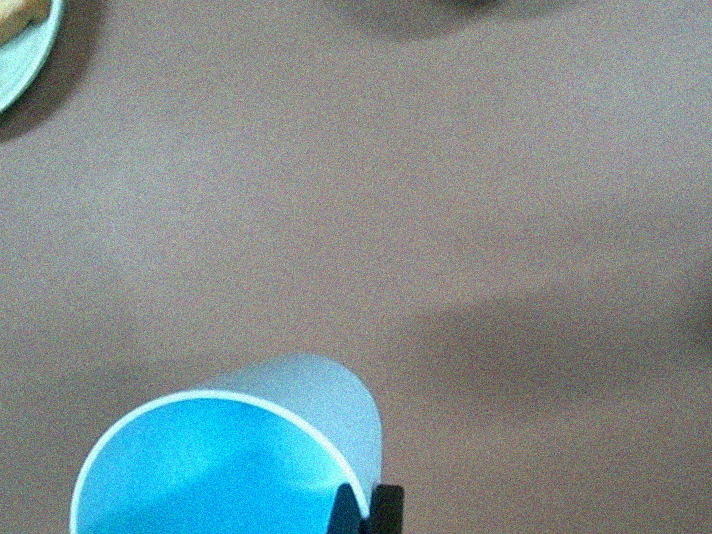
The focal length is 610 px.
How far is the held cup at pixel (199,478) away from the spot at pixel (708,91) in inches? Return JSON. {"value_in": 13.5}
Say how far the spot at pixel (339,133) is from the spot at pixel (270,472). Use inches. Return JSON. {"value_in": 8.3}
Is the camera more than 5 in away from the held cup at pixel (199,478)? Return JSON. {"value": true}
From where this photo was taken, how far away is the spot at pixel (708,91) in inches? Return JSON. {"value_in": 13.5}
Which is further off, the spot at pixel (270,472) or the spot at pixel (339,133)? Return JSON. {"value": "spot at pixel (339,133)"}
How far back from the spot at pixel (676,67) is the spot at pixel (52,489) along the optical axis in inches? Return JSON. {"value_in": 2.3}
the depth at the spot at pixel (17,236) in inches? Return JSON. {"value_in": 15.0}
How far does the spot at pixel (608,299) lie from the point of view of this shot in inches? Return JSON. {"value_in": 14.2}
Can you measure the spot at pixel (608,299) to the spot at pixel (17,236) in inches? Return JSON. {"value_in": 14.2}
